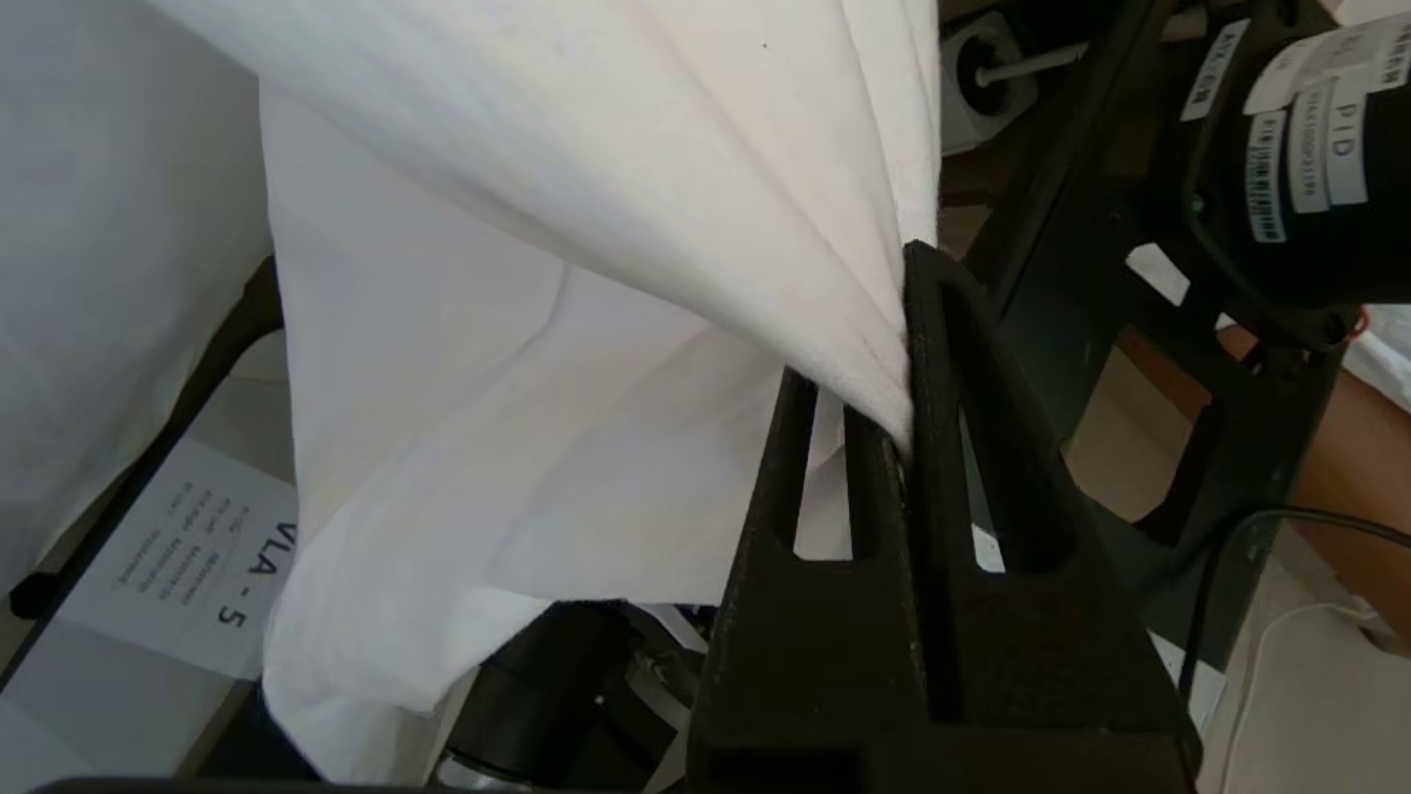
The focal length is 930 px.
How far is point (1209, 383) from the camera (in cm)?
32.8
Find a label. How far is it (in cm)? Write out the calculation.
Pixel: (182, 581)
Opposite edges: (156, 650), (220, 454)
Size in pixels = √((220 − 156)² + (650 − 454)²) = 206 px
Actual size ≈ 11.9 cm
Depth = focal length × actual size / size in pixels = 930 × 11.9 / 206 = 53.7 cm
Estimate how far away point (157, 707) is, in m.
0.531
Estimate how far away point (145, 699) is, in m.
0.527
